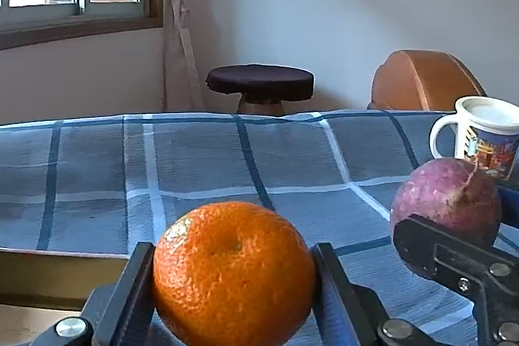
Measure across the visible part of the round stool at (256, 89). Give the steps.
Physical size ≈ 59.7 cm
Endpoints: (207, 86), (313, 93)
Size in the image = sqrt((313 - 207)^2 + (93 - 86)^2) = 106 px
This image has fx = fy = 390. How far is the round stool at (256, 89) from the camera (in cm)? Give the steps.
Distance = focal length * physical size / size in the image = 390 * 59.7 / 106 = 219.7 cm
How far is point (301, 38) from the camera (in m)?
2.489
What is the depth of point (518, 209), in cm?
13.6
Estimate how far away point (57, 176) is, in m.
0.365
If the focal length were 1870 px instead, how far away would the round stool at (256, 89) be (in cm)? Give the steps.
Distance = focal length * physical size / size in the image = 1870 * 59.7 / 106 = 1053.2 cm
